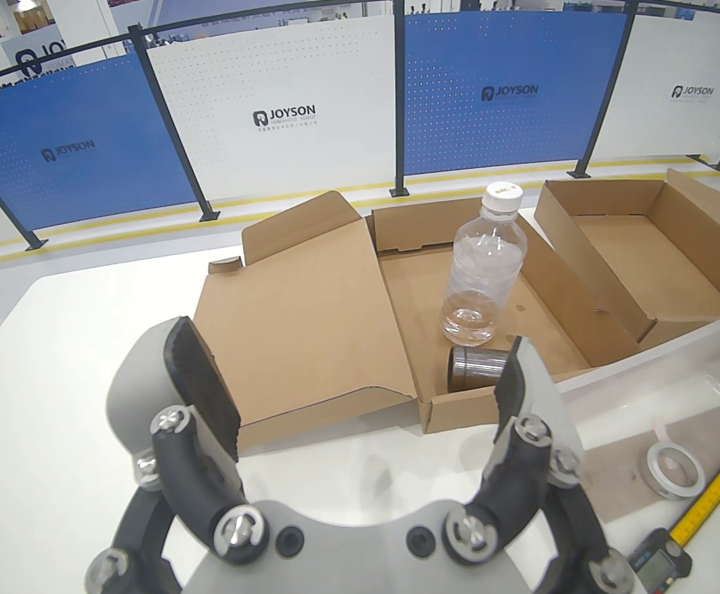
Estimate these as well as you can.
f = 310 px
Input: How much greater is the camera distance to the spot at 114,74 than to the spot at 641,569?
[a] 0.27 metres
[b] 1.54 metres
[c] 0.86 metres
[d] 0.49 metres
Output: b
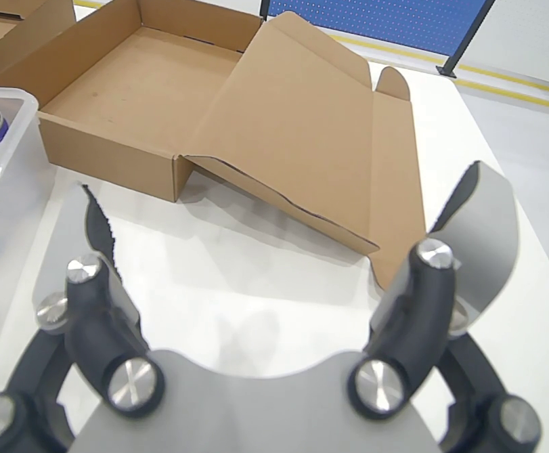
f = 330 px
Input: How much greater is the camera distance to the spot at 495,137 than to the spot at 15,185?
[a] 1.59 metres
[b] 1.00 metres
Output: a
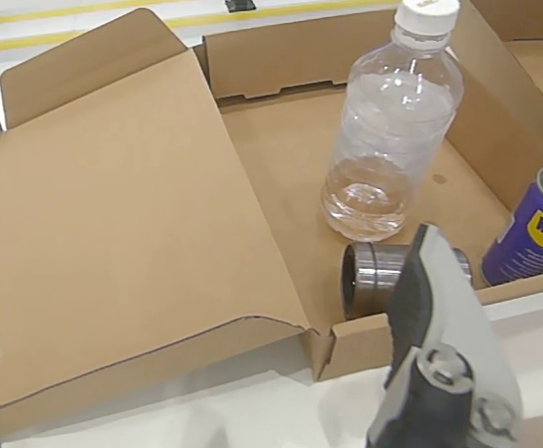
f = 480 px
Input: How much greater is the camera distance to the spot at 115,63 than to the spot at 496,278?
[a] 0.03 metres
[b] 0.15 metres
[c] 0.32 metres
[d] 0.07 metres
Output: d
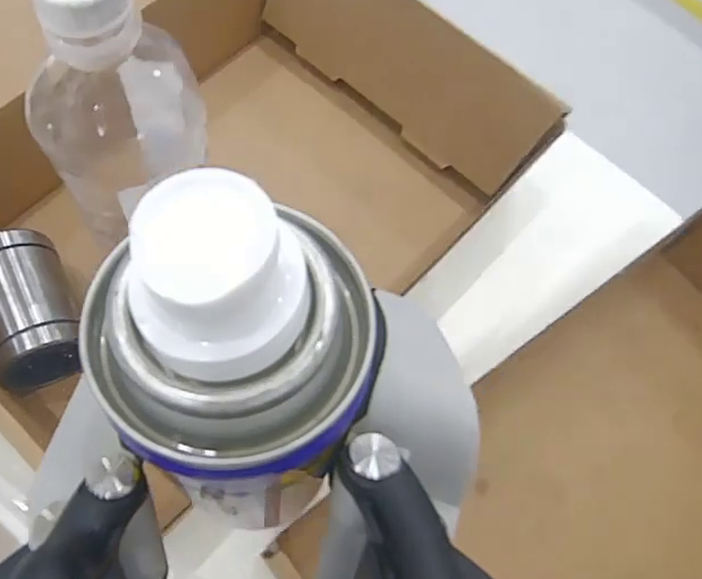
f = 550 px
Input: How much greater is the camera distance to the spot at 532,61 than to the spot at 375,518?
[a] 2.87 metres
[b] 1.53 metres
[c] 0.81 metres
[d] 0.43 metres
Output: b
